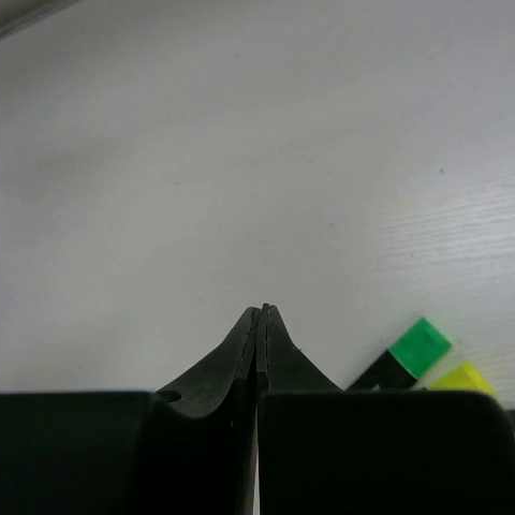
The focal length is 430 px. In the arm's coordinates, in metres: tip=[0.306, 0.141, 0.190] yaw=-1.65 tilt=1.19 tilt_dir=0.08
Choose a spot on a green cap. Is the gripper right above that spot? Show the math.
Green cap: pixel (422, 346)
Where the gripper would land: (364, 348)
Error right in the image ~ 0.040 m
Error up in the image ~ -0.001 m
Image right, in the arm's axes = (cos(yaw), sin(yaw)) = (cos(-1.65), sin(-1.65)) = (-0.079, -0.997)
Image up, in the arm's axes = (-sin(yaw), cos(yaw)) = (0.997, -0.079)
Move = error right * image right + error up * image up = 0.040 * (-0.079, -0.997) + (-0.001) * (0.997, -0.079) = (-0.004, -0.040) m
New position = tip + move = (0.306, 0.141) + (-0.004, -0.040) = (0.302, 0.101) m
Distance to move = sqrt((-0.004)**2 + (-0.040)**2) = 0.040 m
Lined up (within 0.02 m)? 0.040 >= 0.02, so no
